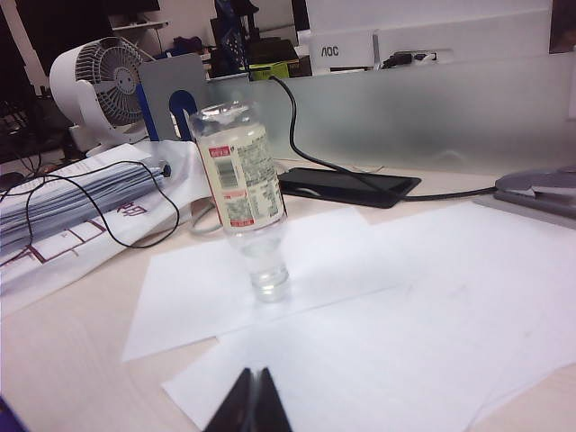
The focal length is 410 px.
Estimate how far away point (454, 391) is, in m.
0.29
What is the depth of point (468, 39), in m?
0.68
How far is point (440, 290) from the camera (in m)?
0.40
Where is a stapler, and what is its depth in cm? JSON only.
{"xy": [541, 189], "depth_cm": 48.5}
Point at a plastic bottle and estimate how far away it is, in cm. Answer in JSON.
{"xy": [229, 130], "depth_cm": 34.6}
